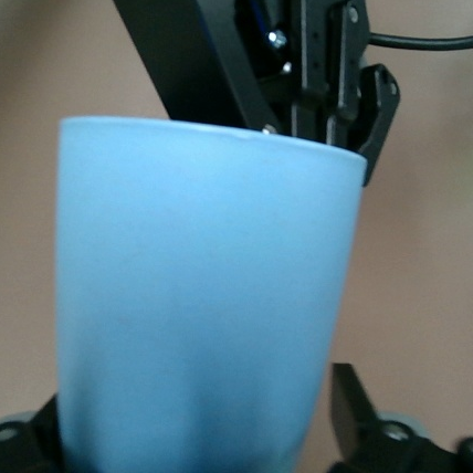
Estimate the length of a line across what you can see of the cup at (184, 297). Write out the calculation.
Physical size ≈ 7.6 cm
Edges: (56, 293), (338, 302)
Size in the image = √((338 - 56)² + (302 - 293)²) = 282 px
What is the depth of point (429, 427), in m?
0.482
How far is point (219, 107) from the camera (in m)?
0.127
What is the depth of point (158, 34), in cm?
12.5
